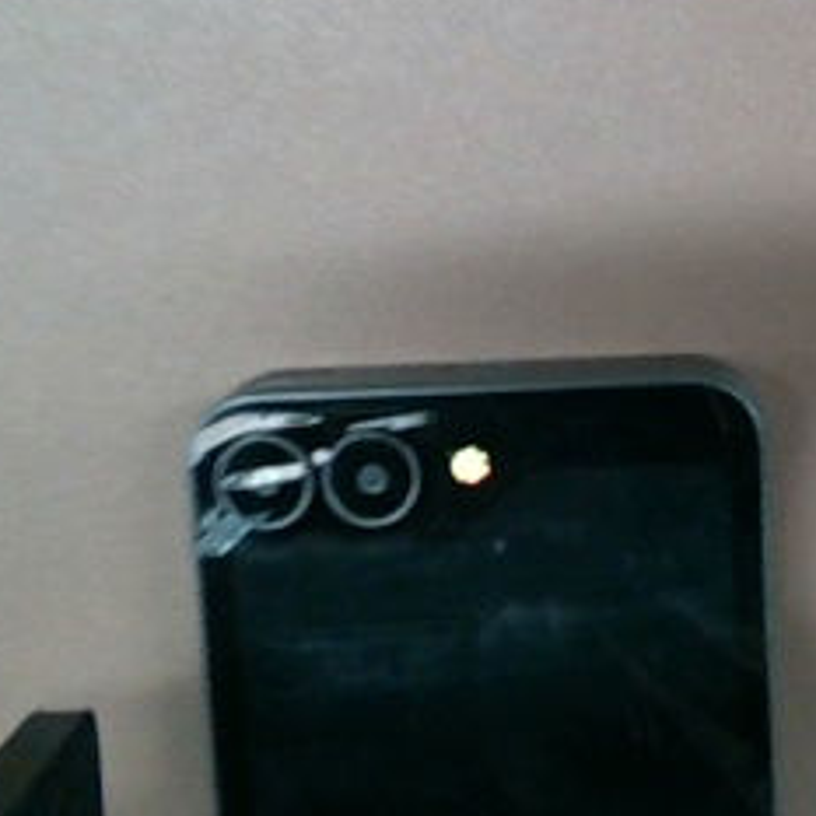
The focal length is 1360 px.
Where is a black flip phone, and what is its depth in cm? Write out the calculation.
Location: (488, 639)
Opposite edges: (212, 693), (768, 674)
Size in the image = √((768 - 212)² + (693 - 674)²) = 556 px
Actual size ≈ 7.0 cm
Distance = focal length · actual size / size in the image = 1360 · 7.0 / 556 = 17.1 cm
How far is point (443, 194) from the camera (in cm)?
17.5
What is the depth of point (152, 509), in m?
0.179
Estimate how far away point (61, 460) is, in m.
0.179
